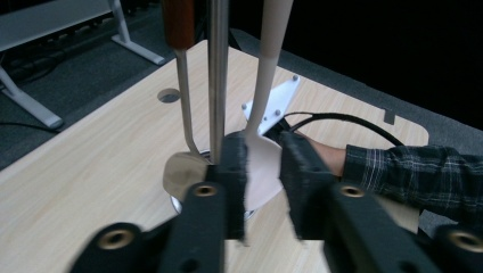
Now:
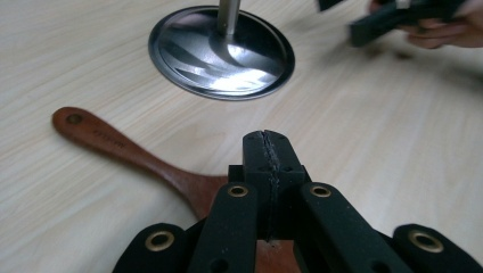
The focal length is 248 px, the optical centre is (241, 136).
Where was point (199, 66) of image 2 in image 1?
hidden
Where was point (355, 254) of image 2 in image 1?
on the gripper
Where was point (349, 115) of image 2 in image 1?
hidden
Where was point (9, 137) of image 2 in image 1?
out of view
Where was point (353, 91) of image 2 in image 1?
hidden
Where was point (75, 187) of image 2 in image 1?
out of view
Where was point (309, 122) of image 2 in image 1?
[273, 233]
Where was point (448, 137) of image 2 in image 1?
hidden
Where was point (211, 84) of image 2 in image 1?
hidden
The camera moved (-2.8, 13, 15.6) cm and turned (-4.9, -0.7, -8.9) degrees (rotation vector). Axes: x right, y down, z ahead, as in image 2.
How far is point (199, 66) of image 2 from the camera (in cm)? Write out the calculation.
Same point in image 1: hidden, so can't triangulate
Estimated depth ~ 22.6 cm
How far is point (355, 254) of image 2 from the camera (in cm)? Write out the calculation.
Same point in image 1: it moves with the camera, so can't triangulate
Estimated depth ~ 5.0 cm
